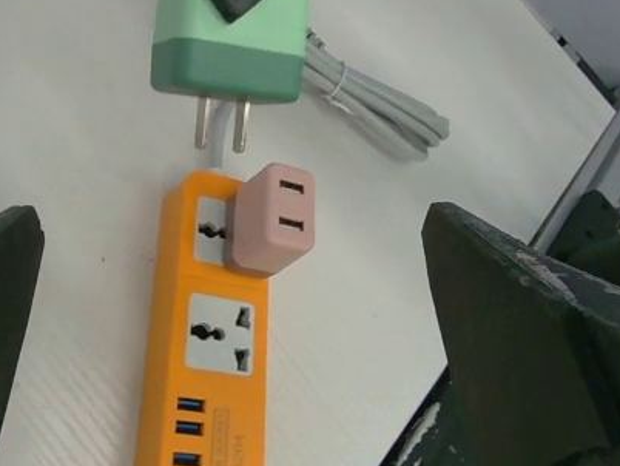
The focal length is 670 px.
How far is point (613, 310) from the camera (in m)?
0.085
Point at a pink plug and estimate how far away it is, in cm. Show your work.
Location: (272, 218)
Edge pixels: (270, 164), (270, 275)
Apparent size = 275 − 164 = 111 px
Actual size ≈ 5.2 cm
Depth = focal length × actual size ÷ apparent size = 670 × 5.2 ÷ 111 = 31.4 cm
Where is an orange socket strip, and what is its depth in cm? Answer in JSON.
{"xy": [199, 455], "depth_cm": 27.7}
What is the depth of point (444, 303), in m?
0.134
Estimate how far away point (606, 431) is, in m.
0.076
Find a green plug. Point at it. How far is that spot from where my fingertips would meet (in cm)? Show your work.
Where the fingertips would meet: at (231, 218), depth ≈ 14.9 cm
Green plug: at (222, 59), depth ≈ 18.3 cm
Ahead = object depth − fingertip depth = 18.3 − 14.9 = 3.4 cm
Right of the fingertips ≈ -0.3 cm
Down from the fingertips ≈ -3.9 cm
Distance = √(ahead² + right² + down²) = √(3.4² + (-0.3)² + (-3.9)²) = 5.2 cm
